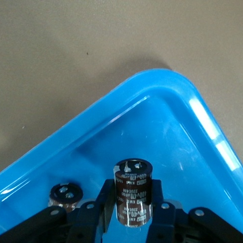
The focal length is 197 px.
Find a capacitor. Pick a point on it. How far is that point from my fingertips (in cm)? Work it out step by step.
Where the fingertips would meet: pixel (132, 197), depth ≈ 16.4 cm
Capacitor: pixel (133, 192), depth ≈ 13.7 cm
Forward = object depth - fingertip depth = 13.7 - 16.4 = -2.7 cm
Right of the fingertips ≈ 0.2 cm
Down from the fingertips ≈ -1.4 cm
Straight-line distance = sqrt(forward^2 + right^2 + down^2) = sqrt((-2.7)^2 + 0.2^2 + (-1.4)^2) = 3.0 cm
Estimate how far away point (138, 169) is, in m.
0.145
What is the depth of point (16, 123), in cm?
17.5
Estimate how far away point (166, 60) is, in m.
0.164
